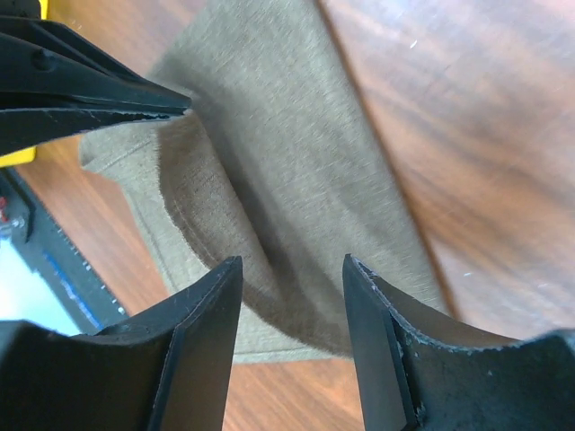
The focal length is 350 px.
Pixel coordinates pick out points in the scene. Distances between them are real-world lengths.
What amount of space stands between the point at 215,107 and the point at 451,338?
219 mm

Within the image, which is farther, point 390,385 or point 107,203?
point 107,203

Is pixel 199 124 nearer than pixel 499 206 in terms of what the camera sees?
No

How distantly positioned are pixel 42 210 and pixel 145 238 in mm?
213

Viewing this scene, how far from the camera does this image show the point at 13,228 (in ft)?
1.607

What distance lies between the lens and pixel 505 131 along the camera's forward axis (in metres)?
0.158

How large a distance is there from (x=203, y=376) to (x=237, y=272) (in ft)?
0.174

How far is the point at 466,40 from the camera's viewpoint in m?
0.157

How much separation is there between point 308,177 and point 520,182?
110mm

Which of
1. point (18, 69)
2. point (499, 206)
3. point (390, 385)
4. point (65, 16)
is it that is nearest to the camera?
point (390, 385)

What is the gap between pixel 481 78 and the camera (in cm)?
15.8

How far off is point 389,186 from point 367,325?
107 millimetres

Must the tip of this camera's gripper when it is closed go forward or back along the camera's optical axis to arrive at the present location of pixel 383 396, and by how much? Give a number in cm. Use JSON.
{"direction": "back", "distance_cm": 6.5}

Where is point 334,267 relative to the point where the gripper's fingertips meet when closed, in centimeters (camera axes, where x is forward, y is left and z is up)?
(7.3, -2.7, -1.1)

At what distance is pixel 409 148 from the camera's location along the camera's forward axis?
18.3cm

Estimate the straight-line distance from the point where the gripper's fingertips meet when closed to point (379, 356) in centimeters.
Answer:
6.8

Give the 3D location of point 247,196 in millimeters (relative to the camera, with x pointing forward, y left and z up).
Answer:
(246, 33, 17)

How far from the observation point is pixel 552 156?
0.151 m

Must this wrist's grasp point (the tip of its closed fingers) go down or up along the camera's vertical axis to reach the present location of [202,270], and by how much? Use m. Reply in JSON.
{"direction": "down", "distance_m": 0.024}

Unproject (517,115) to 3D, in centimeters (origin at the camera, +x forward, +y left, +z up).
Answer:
(15.4, -9.8, 4.7)

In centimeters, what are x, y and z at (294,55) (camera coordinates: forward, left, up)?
(20.1, 0.0, 9.5)

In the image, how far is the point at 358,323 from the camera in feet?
0.374

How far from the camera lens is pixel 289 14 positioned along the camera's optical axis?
0.197 metres

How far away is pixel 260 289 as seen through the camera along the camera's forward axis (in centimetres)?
22.9

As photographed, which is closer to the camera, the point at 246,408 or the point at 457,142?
the point at 457,142

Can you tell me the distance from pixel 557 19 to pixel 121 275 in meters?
0.402

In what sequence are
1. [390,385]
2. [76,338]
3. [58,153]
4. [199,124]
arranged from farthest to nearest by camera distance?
[58,153] → [199,124] → [390,385] → [76,338]
